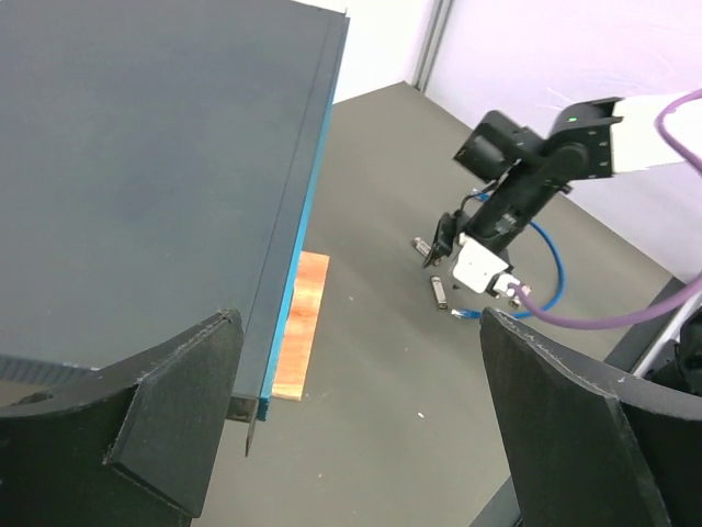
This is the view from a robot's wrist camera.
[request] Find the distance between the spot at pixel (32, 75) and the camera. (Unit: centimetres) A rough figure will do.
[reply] 31 cm
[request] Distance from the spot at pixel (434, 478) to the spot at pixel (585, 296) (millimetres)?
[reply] 402 mm
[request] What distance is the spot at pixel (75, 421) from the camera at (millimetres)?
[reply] 64 mm
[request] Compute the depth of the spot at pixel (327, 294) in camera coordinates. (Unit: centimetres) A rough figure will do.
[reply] 61 cm
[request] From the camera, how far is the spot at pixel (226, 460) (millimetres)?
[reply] 463 mm
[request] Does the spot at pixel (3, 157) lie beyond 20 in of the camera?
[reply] no
